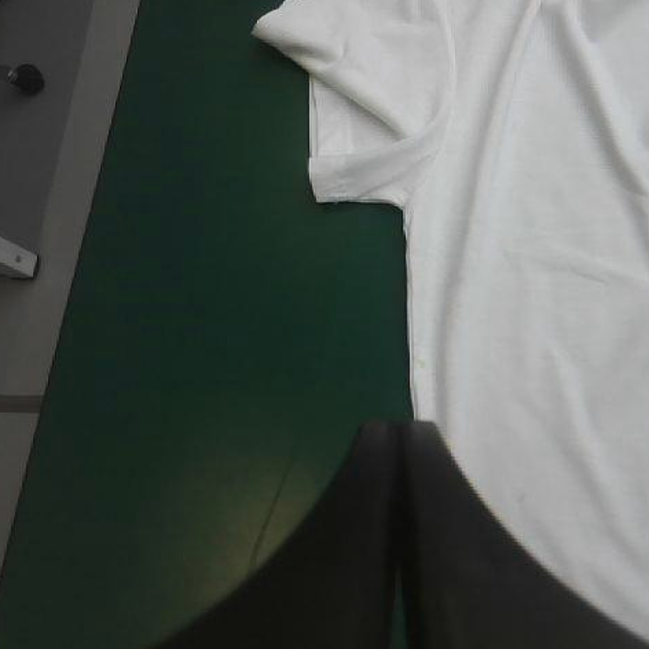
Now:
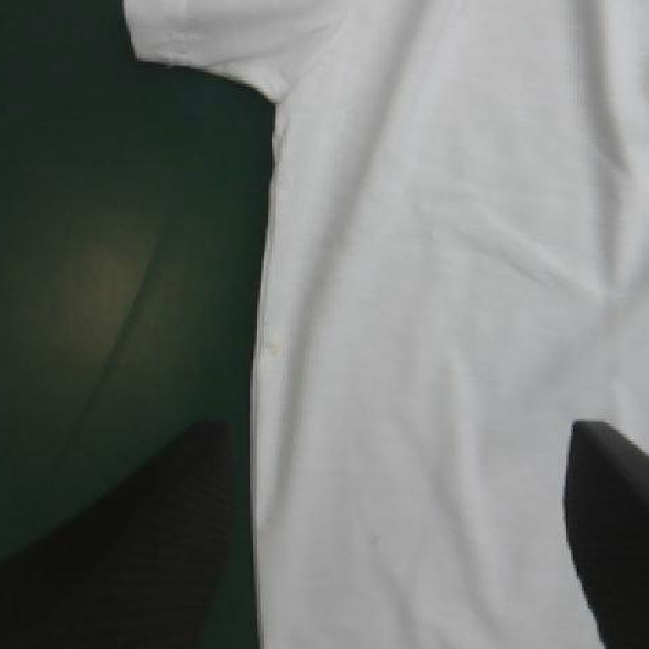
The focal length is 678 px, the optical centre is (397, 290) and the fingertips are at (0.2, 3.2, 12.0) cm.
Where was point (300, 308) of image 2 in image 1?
[437, 332]
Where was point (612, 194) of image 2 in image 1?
[641, 213]
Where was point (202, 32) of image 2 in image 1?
[354, 175]
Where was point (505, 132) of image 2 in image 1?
[556, 192]
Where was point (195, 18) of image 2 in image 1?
[350, 167]
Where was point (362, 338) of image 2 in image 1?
[483, 345]
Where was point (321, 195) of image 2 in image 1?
[439, 255]
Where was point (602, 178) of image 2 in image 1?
[631, 204]
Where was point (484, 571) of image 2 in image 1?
[615, 508]
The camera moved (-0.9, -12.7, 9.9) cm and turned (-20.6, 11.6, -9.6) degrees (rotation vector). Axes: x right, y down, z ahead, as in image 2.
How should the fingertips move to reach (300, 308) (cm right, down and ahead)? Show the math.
Match in image 1: (437, 332)
Lens distortion: small
Without the rotation = (437, 332) rotated by (20.6, -11.6, 9.6) degrees = (310, 76)
Parallax in y = 76 − 308 = -232 px
Pixels from centre = 76 − 290 = -214 px
Depth = (focal length × move down − pixels from centre × move ahead) ÷ parallax = (678 × (-12.7) − (-214) × 9.9) ÷ (-232) = (-8610.6 − (-2118.6)) ÷ (-232) = -6492 ÷ (-232) = 28.0 cm
Right of the camera = (x − centre x) × depth ÷ focal length = (300 − 397) × 28.0 ÷ 678 = -4.0 cm
Down from the camera = (y − centre y) × depth ÷ focal length = (308 − 290) × 28.0 ÷ 678 = 0.7 cm
Offset = (right, down, depth) − fingertips = (-4.0, 0.7, 28.0) − (0.2, 3.2, 12.0) = (-4.2, -2.5, 16.0) cm
Between the fingers? no
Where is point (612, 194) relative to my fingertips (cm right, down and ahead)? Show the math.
Match in image 1: (641, 213)
Lens distortion: small
Without the rotation = (641, 213) rotated by (20.6, -11.6, 9.6) degrees = (541, -9)
Parallax in y = -9 − 194 = -203 px
Pixels from centre = -9 − 290 = -299 px
Depth = (focal length × move down − pixels from centre × move ahead) ÷ parallax = (678 × (-12.7) − (-299) × 9.9) ÷ (-203) = (-8610.6 − (-2960.1)) ÷ (-203) = -5650.5 ÷ (-203) = 27.8 cm
Right of the camera = (x − centre x) × depth ÷ focal length = (612 − 397) × 27.8 ÷ 678 = 8.8 cm
Down from the camera = (y − centre y) × depth ÷ focal length = (194 − 290) × 27.8 ÷ 678 = -3.9 cm
Offset = (right, down, depth) − fingertips = (8.8, -3.9, 27.8) − (0.2, 3.2, 12.0) = (8.6, -7.1, 15.8) cm
Between the fingers? no
